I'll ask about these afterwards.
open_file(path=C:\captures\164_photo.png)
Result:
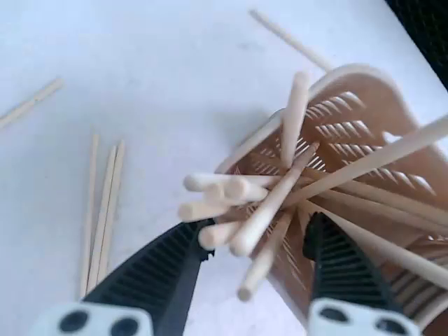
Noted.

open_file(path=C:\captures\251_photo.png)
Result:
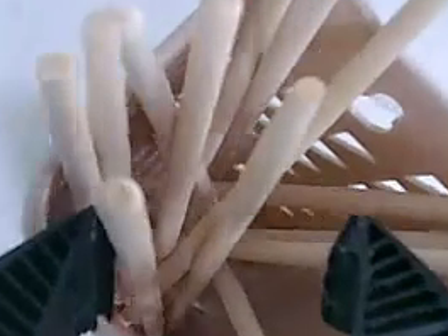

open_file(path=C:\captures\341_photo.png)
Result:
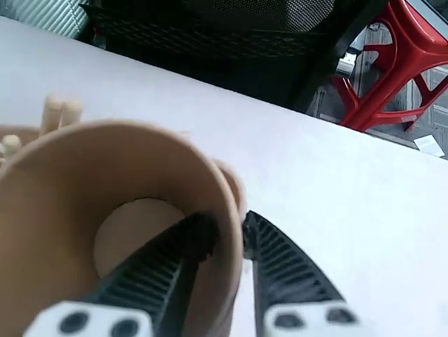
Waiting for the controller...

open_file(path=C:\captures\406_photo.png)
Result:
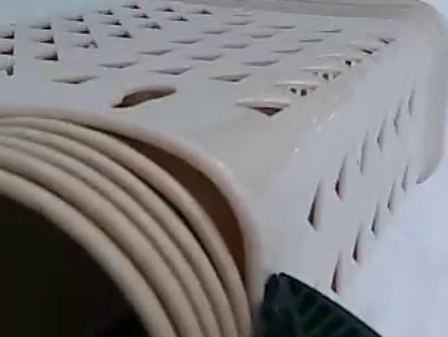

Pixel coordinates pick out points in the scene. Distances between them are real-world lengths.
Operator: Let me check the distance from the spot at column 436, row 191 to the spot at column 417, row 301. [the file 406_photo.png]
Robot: 53 mm
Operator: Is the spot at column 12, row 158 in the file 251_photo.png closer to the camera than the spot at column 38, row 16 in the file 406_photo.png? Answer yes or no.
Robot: Yes
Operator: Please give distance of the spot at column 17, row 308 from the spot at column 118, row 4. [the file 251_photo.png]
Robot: 222 mm
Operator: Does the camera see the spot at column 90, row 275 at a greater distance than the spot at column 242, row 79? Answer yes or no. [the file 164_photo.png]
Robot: No
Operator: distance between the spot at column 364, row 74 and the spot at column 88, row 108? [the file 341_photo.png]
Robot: 1285 mm
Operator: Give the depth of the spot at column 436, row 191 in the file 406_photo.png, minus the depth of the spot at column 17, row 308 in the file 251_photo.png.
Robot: 206 mm
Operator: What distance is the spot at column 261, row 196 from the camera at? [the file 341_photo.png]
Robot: 291 mm
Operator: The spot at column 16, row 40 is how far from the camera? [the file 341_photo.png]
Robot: 298 mm
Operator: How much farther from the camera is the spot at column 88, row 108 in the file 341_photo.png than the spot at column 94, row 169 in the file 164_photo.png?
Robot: 48 mm
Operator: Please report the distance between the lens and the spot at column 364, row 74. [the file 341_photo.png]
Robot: 1323 mm
